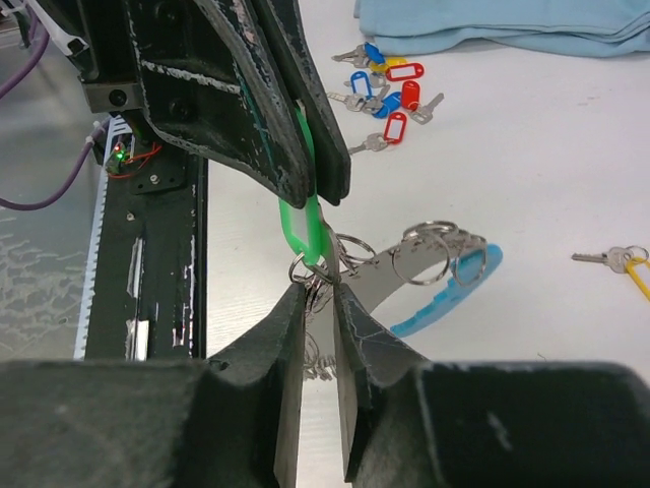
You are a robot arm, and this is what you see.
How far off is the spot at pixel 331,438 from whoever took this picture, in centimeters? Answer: It's 34.1 cm away.
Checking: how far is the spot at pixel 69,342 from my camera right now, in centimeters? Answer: Somewhere near 40.9 cm.
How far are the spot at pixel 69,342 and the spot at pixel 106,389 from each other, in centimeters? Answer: My estimate is 45.9 cm.
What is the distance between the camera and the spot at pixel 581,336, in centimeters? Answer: 34.7 cm, roughly.
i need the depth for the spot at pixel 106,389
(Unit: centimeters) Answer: It's about 3.3 cm away.
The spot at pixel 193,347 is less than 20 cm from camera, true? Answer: no
